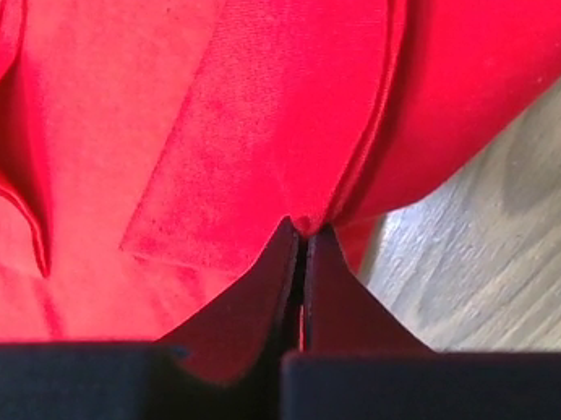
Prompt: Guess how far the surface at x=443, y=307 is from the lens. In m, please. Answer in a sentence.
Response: Relative to the camera, the surface at x=443, y=307 sits at a depth of 0.181 metres.

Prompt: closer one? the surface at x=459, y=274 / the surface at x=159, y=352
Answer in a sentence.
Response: Depth-wise, of the surface at x=459, y=274 and the surface at x=159, y=352, the nearer is the surface at x=159, y=352.

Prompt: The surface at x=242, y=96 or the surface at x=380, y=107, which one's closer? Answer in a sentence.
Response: Comparing the surface at x=380, y=107 and the surface at x=242, y=96, the smaller distance from the camera belongs to the surface at x=380, y=107.

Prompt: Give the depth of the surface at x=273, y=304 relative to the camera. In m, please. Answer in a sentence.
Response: The distance from the camera to the surface at x=273, y=304 is 0.095 metres.

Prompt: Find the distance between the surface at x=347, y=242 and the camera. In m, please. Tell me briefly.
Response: The surface at x=347, y=242 is at a depth of 0.175 metres.

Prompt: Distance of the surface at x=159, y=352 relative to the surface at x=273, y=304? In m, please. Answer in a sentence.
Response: The distance separating the surface at x=273, y=304 and the surface at x=159, y=352 is roughly 0.057 metres.

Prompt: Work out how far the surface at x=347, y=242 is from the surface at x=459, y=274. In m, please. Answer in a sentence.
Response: Measured in 3D, the distance from the surface at x=347, y=242 to the surface at x=459, y=274 is 0.033 metres.

